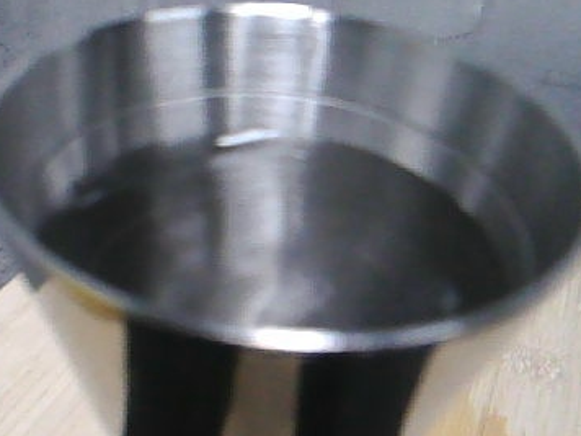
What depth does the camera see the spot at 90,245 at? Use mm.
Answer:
It's roughly 103 mm from the lens.
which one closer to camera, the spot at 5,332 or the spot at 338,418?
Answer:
The spot at 338,418 is closer to the camera.
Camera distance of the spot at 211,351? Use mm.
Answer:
About 56 mm from the camera.
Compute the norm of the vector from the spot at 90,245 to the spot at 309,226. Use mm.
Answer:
roughly 31 mm
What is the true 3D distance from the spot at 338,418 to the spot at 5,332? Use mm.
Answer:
Looks like 242 mm.
